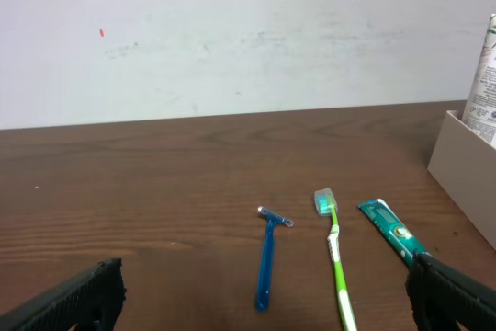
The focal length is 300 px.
1. Pushing the teal toothpaste tube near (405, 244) from its left side in the image, would it travel toward the edge or the middle of the photo?
The edge
2. Pushing it toward the image centre, which direction does the teal toothpaste tube go: left or right?
Left
